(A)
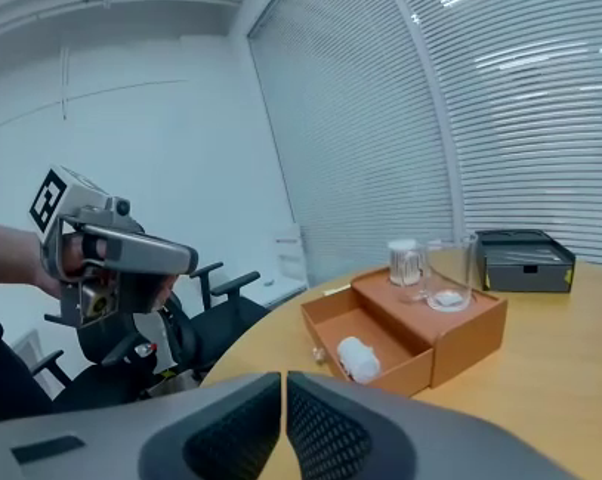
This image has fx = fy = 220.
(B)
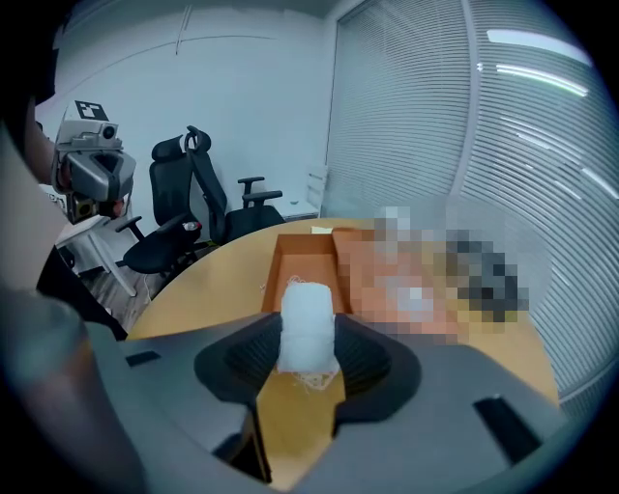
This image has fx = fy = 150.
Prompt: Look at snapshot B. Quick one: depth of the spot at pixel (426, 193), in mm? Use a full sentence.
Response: The spot at pixel (426, 193) appears at a camera distance of 580 millimetres.

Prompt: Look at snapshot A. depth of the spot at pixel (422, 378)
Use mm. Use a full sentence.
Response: From the lens, the spot at pixel (422, 378) is about 222 millimetres away.

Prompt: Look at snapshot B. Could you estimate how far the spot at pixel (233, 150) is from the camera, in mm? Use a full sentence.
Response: The camera depth at the spot at pixel (233, 150) is 1093 millimetres.

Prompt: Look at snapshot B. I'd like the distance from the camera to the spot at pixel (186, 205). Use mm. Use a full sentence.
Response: The spot at pixel (186, 205) sits 876 millimetres from the camera.

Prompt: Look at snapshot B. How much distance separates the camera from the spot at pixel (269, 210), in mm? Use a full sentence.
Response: Measured from the camera, the spot at pixel (269, 210) is 1263 millimetres away.

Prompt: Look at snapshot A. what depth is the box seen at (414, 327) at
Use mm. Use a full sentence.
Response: As far as I can tell, the box seen at (414, 327) is 258 millimetres from the camera.

